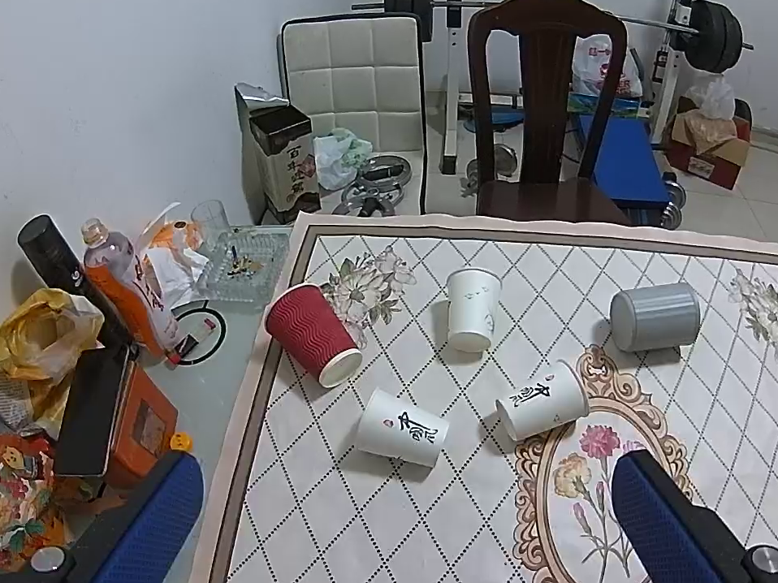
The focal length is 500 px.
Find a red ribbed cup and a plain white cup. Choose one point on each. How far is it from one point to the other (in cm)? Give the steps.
Red ribbed cup: pixel (313, 334), depth ≈ 56.3 cm
Plain white cup: pixel (472, 309), depth ≈ 58.4 cm
Gap in the image plane ≈ 18.5 cm
Depth gap = 58.4 − 56.3 = 2.1 cm
Straight-line distance = √(gap in the image plane² + depth gap²) = √(18.5² + 2.1²) = 18.6 cm
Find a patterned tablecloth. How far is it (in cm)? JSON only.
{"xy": [401, 569], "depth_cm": 45.2}
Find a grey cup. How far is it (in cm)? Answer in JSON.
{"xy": [654, 317], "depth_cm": 54.4}
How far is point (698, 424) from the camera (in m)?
0.52
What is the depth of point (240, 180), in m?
1.13
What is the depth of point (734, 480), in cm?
47.1
